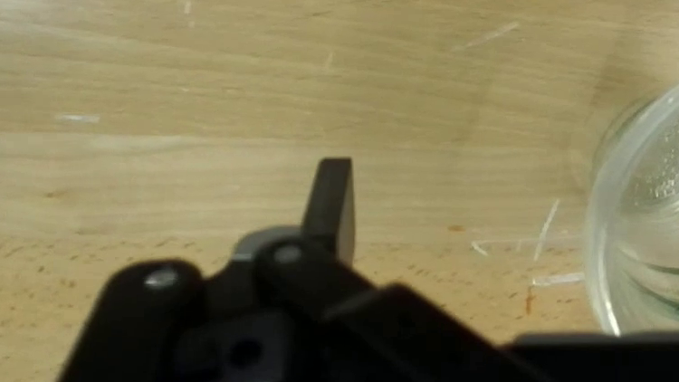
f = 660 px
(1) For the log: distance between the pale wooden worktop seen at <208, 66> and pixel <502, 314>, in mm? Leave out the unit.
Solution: 157
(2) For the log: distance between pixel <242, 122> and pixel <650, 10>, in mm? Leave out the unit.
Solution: 164
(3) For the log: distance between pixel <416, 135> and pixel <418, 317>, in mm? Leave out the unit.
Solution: 177
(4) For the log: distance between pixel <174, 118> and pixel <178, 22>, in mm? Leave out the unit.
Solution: 38
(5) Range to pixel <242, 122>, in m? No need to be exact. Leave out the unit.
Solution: 0.27
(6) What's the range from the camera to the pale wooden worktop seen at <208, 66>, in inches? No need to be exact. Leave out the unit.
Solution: 10
